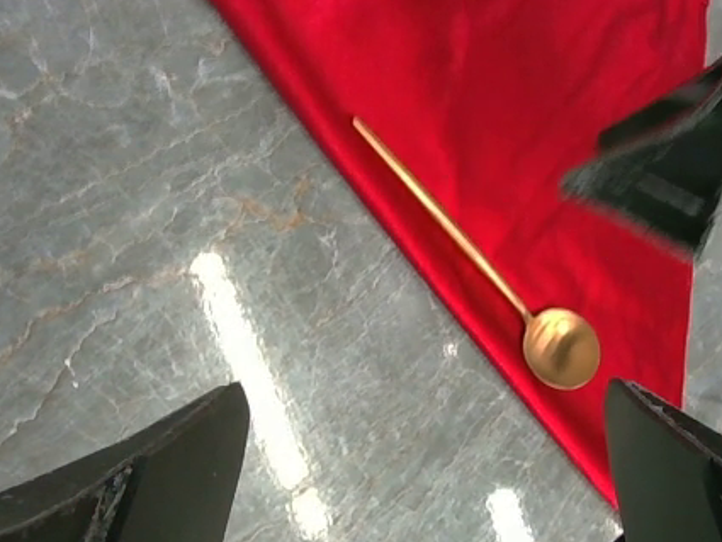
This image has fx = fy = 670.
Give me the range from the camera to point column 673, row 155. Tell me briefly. 28.7 cm or so.
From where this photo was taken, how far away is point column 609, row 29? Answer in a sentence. Point column 609, row 29 sits about 42.9 cm away.
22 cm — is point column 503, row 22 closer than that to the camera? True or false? false
